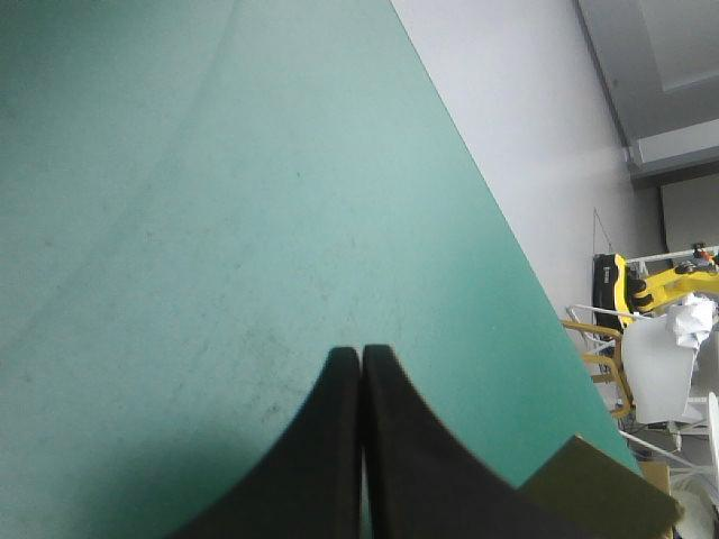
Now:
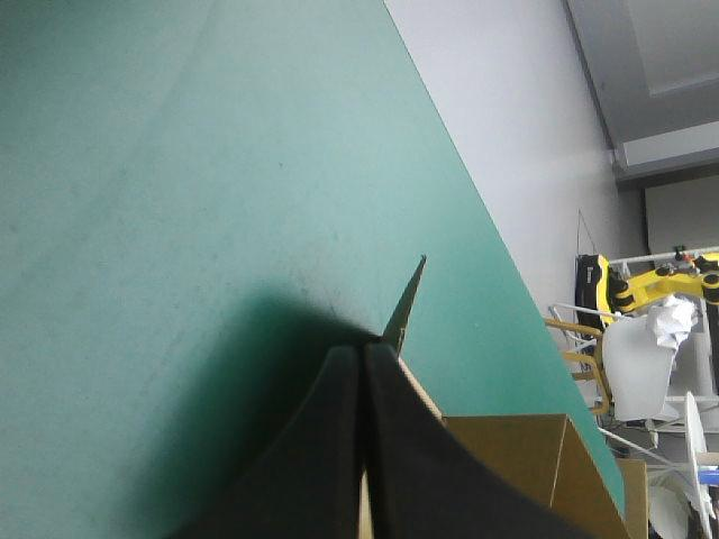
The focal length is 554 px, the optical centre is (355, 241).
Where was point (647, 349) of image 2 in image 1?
[667, 350]
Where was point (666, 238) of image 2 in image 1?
[684, 236]
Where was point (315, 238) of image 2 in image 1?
[333, 245]
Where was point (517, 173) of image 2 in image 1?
[530, 174]
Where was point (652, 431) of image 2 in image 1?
[674, 434]
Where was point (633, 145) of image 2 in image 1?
[647, 142]
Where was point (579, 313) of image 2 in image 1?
[597, 314]
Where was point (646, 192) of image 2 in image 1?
[662, 190]
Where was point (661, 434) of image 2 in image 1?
[683, 436]
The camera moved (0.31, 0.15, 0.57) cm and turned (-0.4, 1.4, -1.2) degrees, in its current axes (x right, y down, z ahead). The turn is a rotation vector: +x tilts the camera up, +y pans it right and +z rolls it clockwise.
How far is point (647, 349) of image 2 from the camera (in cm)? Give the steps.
Match in image 1: (667, 350)
Lens distortion: small
With the camera's turn undone = (667, 350) rotated by (0.4, -1.4, 1.2) degrees = (647, 351)
Shift in y = 351 - 349 = 2 px, too small to triangulate
Estimated depth ≈ 251.1 cm
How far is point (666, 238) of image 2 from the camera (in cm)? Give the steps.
Match in image 1: (684, 236)
Lens distortion: small
With the camera's turn undone = (684, 236) rotated by (0.4, -1.4, 1.2) degrees = (666, 239)
Shift in y = 239 - 238 = 1 px, too small to triangulate
Estimated depth ≈ 534.6 cm
